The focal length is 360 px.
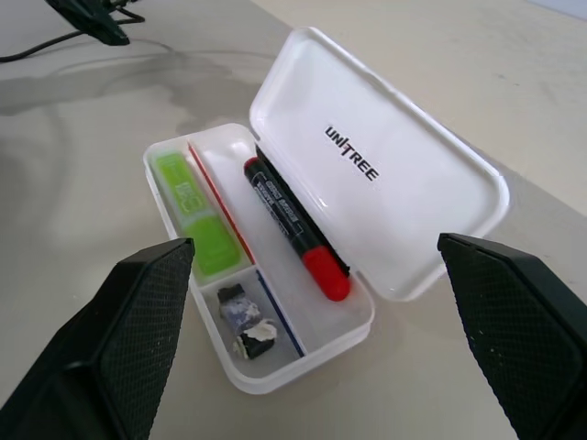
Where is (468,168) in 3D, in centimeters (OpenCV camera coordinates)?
(7.9, -2.3, 15.9)

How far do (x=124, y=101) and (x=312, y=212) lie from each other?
8.84 inches

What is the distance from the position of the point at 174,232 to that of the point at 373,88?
0.480 feet

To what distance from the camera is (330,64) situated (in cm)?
21.6

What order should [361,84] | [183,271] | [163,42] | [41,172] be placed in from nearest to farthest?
1. [183,271]
2. [361,84]
3. [41,172]
4. [163,42]

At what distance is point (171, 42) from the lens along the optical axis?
0.41 m

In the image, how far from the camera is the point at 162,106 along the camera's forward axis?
0.34 m

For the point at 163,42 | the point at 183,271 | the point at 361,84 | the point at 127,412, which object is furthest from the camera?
the point at 163,42

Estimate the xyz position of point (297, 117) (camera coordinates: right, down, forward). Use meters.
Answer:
(0.006, -0.068, 0.241)

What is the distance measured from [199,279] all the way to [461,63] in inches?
15.27

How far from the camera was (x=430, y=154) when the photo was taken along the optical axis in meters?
0.17

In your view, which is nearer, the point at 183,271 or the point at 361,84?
the point at 183,271

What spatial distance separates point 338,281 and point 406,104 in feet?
0.33

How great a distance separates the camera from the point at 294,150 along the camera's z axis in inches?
9.76

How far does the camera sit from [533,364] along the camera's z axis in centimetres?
6.4

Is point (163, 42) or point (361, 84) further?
point (163, 42)

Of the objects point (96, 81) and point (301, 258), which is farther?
point (96, 81)

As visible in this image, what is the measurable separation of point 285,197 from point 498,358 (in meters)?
0.17

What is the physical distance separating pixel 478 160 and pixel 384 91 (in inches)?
2.40

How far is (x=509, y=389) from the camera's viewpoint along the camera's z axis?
0.07 metres

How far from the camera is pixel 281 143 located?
256 millimetres

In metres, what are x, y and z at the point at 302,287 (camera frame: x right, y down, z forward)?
(0.008, 0.042, 0.222)

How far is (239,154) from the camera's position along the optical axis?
0.29 m
